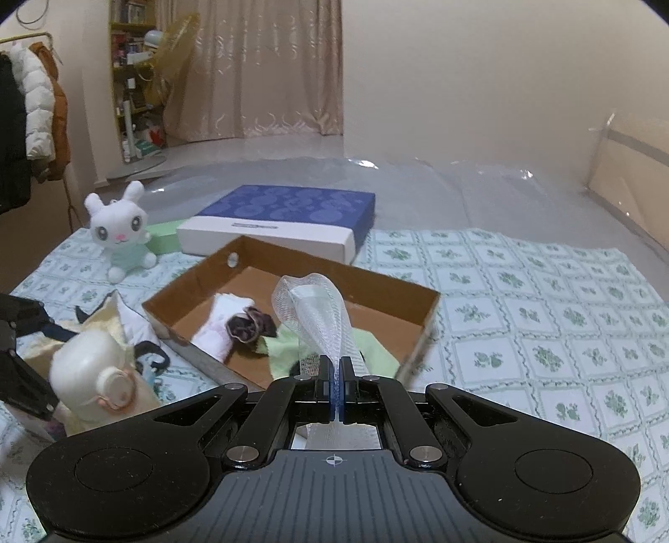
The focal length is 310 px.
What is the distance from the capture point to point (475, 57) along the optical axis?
904 mm

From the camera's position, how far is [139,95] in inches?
55.21

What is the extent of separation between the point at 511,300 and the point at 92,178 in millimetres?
2066

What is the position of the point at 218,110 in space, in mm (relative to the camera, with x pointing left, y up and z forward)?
(811, 1238, 1807)

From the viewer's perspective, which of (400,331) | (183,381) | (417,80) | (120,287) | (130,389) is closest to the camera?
(130,389)

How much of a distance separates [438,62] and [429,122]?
0.271 metres

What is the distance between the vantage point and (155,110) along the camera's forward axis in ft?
5.639

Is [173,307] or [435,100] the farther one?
[435,100]

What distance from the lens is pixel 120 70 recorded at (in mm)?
1205

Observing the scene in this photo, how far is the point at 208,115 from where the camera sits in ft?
6.009

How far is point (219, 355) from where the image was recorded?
36.0 cm

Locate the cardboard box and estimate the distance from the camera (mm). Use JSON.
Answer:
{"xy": [401, 292], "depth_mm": 398}

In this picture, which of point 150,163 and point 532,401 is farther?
point 150,163

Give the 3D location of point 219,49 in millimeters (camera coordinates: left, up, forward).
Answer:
(781, 1615, 1546)

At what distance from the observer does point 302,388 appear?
0.093 metres

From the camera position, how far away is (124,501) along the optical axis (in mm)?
35

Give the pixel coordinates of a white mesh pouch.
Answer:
(317,309)

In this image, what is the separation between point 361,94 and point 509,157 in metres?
0.696

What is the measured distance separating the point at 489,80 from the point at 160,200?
1327 millimetres
